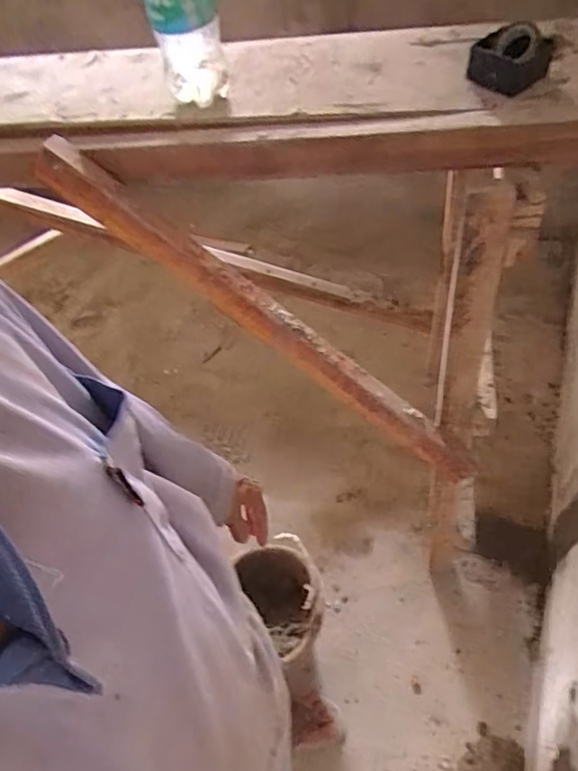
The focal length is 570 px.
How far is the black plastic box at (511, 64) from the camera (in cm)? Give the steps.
Edge pixels: (468, 59), (552, 59)
Actual size ≈ 10.4 cm
Apparent size = 552 - 468 = 84 px
Distance from the camera = focal length · actual size / apparent size = 570 · 10.4 / 84 = 70.6 cm
